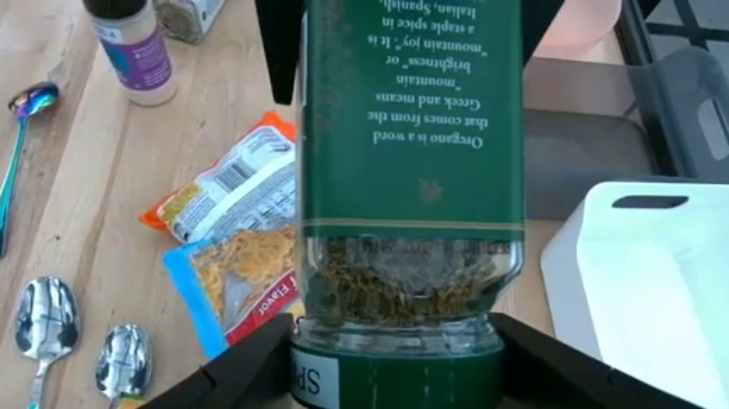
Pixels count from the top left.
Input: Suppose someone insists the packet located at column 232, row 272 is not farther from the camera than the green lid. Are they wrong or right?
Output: wrong
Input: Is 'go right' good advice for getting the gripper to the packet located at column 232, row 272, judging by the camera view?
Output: no
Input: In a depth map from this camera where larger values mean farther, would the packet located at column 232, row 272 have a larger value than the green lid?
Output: yes
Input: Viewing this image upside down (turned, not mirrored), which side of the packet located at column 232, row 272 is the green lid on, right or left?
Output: left
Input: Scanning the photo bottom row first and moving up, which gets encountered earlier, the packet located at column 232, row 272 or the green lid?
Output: the green lid
